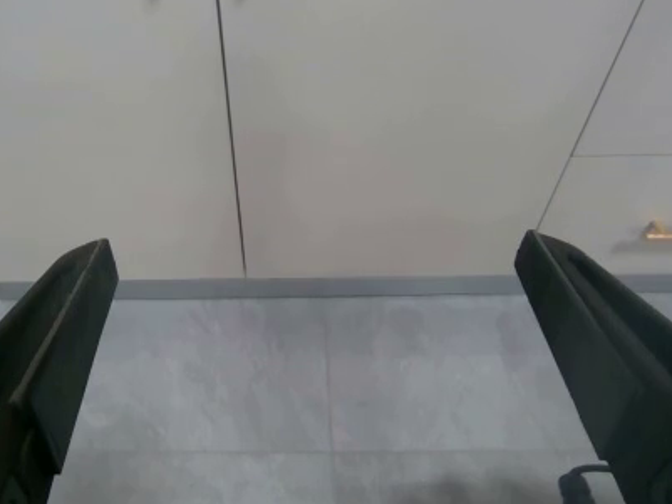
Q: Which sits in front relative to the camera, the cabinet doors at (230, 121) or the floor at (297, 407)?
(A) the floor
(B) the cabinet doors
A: (B)
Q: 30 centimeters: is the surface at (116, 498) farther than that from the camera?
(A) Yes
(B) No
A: (A)
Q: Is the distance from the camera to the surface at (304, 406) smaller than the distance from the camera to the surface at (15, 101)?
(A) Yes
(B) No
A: (B)
